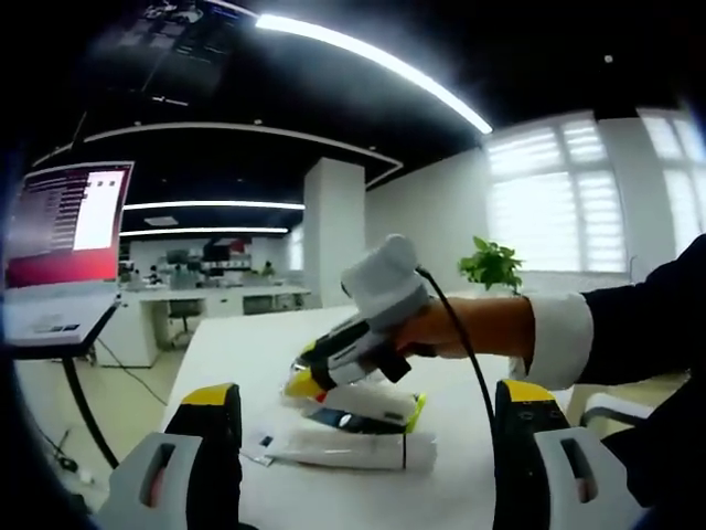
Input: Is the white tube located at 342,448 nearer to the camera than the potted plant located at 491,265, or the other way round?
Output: The white tube is nearer.
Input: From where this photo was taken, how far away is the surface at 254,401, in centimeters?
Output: The depth is 31.7 centimeters.
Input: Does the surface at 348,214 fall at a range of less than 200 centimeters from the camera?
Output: no
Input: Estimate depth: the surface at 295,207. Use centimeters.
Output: I'd say 470.7 centimeters.
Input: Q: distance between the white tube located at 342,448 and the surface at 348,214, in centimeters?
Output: Roughly 312.2 centimeters in a straight line.
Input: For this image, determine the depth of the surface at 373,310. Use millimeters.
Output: 209 millimeters or so.
